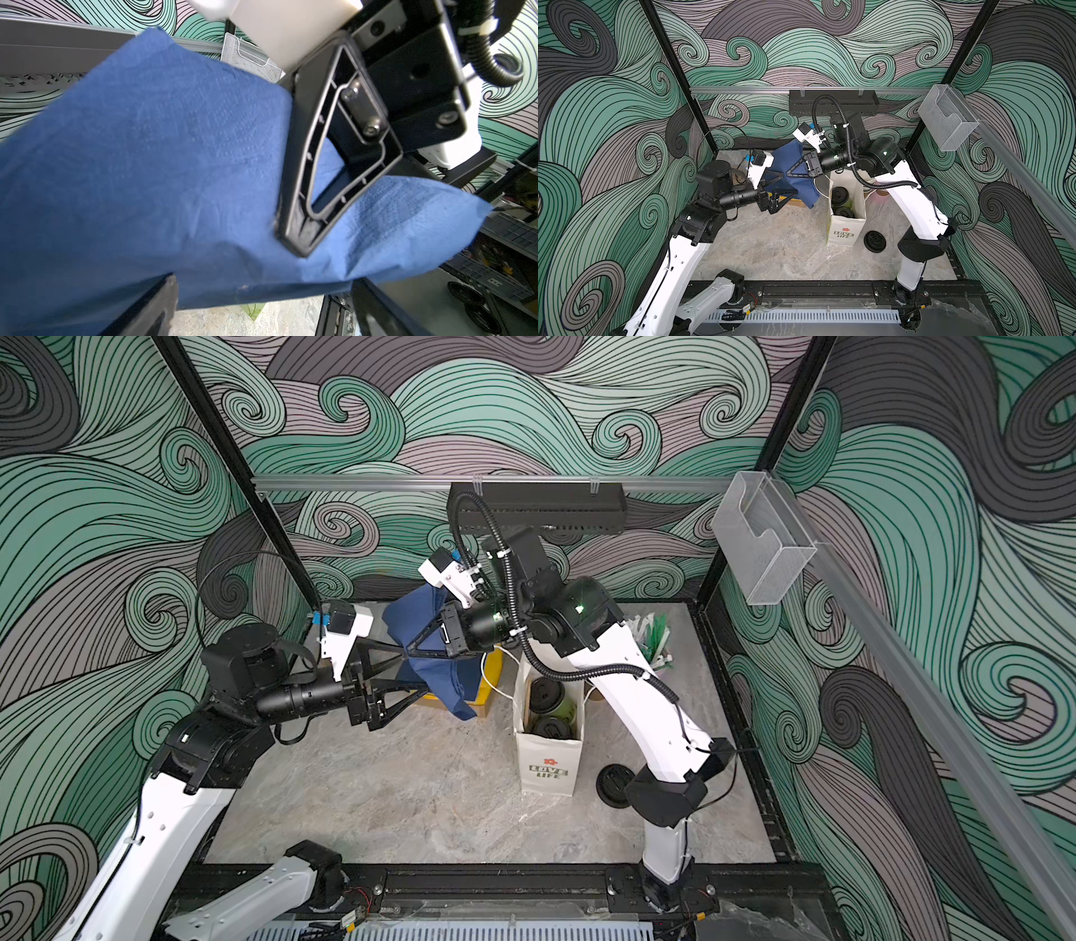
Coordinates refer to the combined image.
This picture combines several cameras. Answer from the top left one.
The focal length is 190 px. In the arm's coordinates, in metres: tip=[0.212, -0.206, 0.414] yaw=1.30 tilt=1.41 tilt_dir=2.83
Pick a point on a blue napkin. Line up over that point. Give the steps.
Blue napkin: pixel (145, 160)
Spot straight below the gripper: (263, 281)
Error right in the image ≈ -0.055 m
Error up in the image ≈ 0.011 m
Image right, in the arm's axes = (cos(yaw), sin(yaw)) = (cos(1.30), sin(1.30)) = (0.267, 0.964)
Image up, in the arm's axes = (-sin(yaw), cos(yaw)) = (-0.964, 0.267)
Move = error right × image right + error up × image up = -0.055 × (0.267, 0.964) + 0.011 × (-0.964, 0.267) = (-0.025, -0.050) m
Goal = tip + move = (0.212, -0.206) + (-0.025, -0.050) = (0.187, -0.256) m
Length of the move = √((-0.025)² + (-0.050)²) = 0.056 m
Lined up already (within 0.02 m)? 0.056 ≥ 0.02, so no
